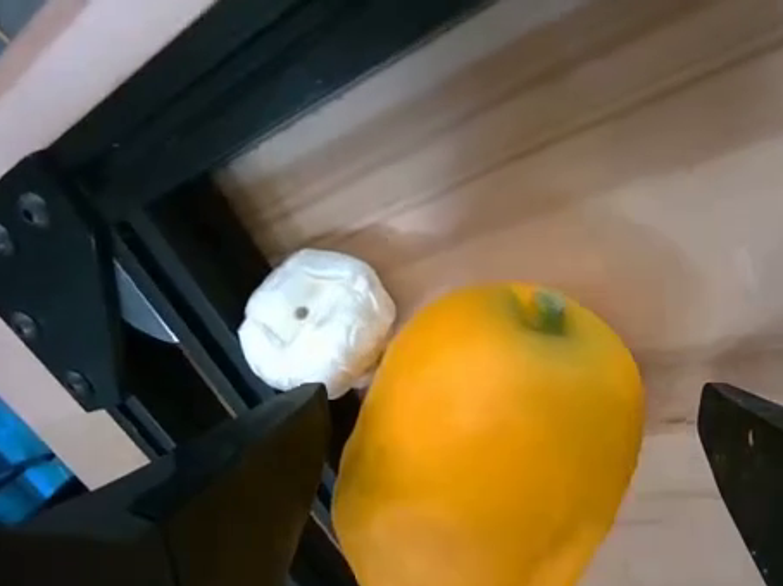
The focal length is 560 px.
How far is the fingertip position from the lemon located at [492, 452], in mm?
26
